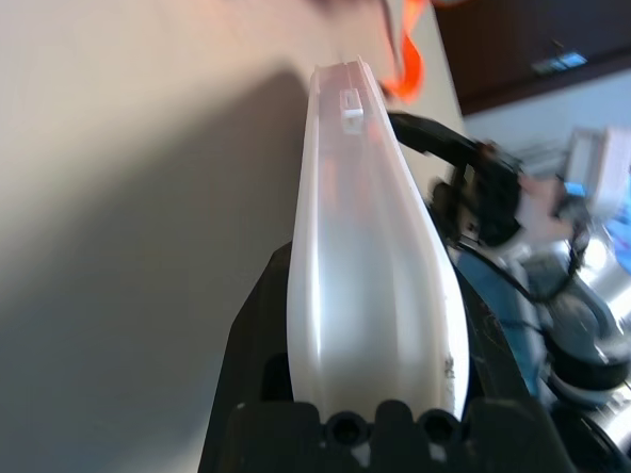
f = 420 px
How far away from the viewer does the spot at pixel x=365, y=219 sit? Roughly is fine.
about 9 centimetres

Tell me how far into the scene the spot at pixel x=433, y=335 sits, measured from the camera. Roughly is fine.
about 8 centimetres

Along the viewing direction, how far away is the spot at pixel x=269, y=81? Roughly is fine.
about 21 centimetres

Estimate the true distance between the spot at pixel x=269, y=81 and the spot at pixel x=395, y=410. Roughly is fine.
about 18 centimetres

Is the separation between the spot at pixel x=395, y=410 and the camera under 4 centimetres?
no

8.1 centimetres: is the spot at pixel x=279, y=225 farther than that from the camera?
yes

